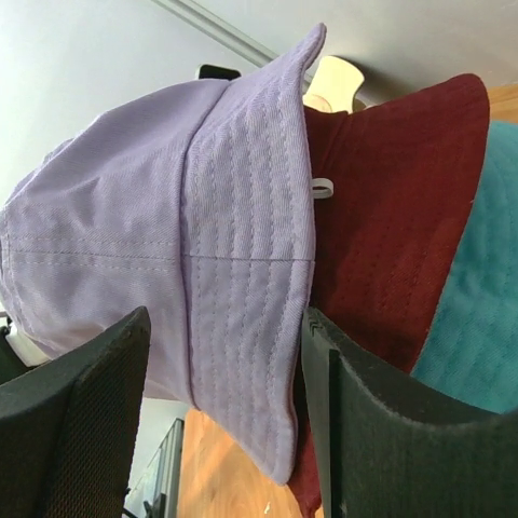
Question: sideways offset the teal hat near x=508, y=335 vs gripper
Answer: Right: 3.6 in

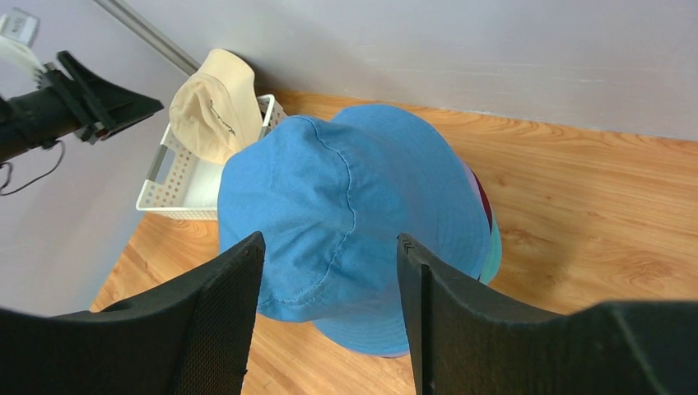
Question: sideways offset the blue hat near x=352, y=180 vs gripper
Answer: Right: 0.4 in

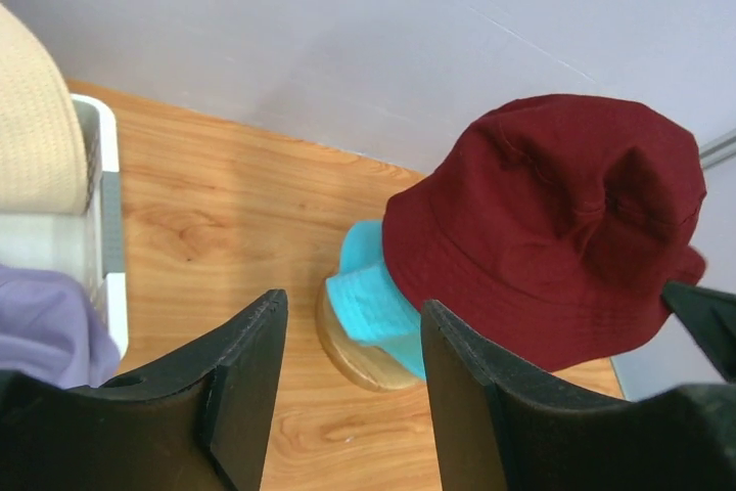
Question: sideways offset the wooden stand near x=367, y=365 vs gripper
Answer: Right: 0.4 in

